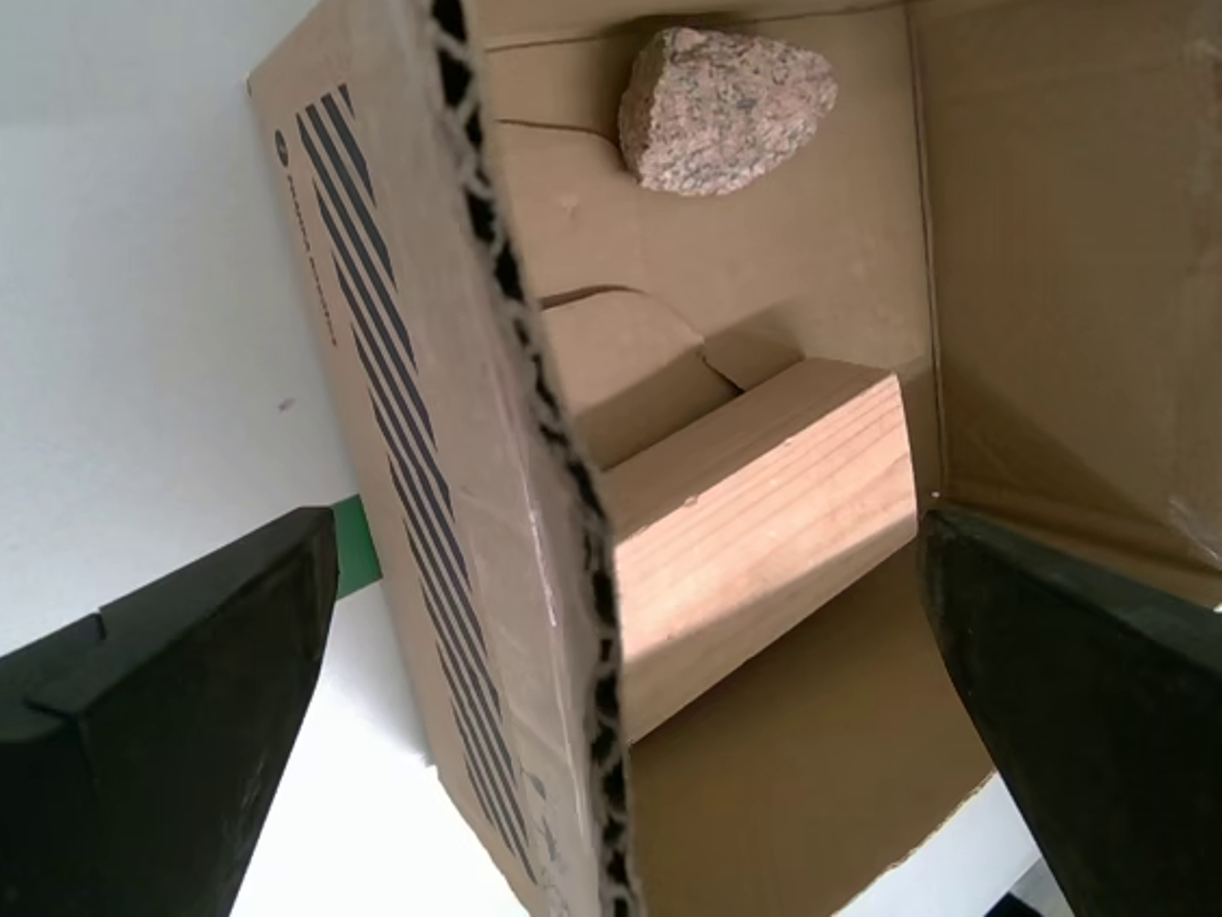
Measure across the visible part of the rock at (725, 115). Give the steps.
Real size ≈ 4.4 cm
Endpoints: (717, 193), (735, 36)
Size in pixels = √((735 − 717)² + (193 − 36)²) = 158 px
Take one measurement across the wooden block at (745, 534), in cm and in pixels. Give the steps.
Real size ≈ 6.6 cm
Endpoints: (673, 435), (805, 616)
Size in pixels = √((805 − 673)² + (616 − 435)²) = 224 px
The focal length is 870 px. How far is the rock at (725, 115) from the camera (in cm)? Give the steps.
Depth = focal length × real size / size in pixels = 870 × 4.4 / 158 = 24.2 cm
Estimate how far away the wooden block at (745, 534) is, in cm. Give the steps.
Depth = focal length × real size / size in pixels = 870 × 6.6 / 224 = 25.6 cm
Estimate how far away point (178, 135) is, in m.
0.190
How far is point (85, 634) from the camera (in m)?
0.069
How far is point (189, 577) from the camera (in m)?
0.081
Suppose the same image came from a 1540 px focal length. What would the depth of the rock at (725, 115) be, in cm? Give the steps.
Depth = focal length × real size / size in pixels = 1540 × 4.4 / 158 = 42.9 cm
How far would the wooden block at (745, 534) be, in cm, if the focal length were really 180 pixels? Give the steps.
Depth = focal length × real size / size in pixels = 180 × 6.6 / 224 = 5.3 cm
